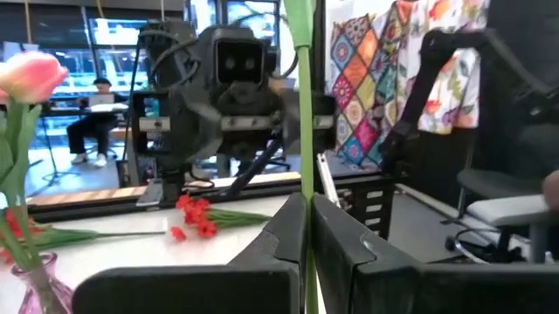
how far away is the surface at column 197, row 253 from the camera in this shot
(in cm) 49.2 centimeters
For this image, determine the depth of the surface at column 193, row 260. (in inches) 18.6 inches
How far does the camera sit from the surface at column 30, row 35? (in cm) 348.1 centimeters
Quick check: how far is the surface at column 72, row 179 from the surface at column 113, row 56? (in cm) 172.8 centimeters
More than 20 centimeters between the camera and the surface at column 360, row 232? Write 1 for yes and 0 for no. 0
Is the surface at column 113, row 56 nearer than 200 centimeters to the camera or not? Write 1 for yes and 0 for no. 0
